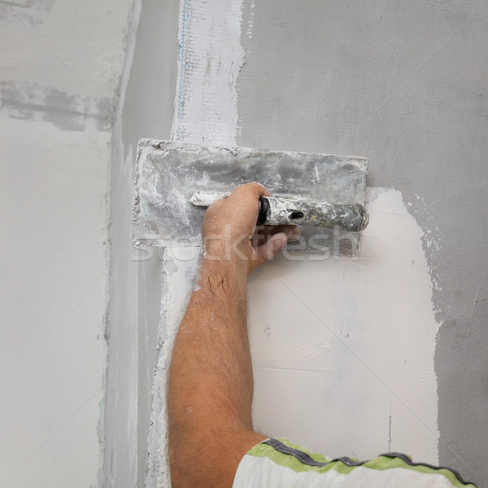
Give me the longest visible dimension of the plastering trowel. Report lengths in centimetres. Round it.
Answer:
27 cm
How far is the trowel handle from where the picture was taken in centimetres? Round it.
Answer:
80 cm
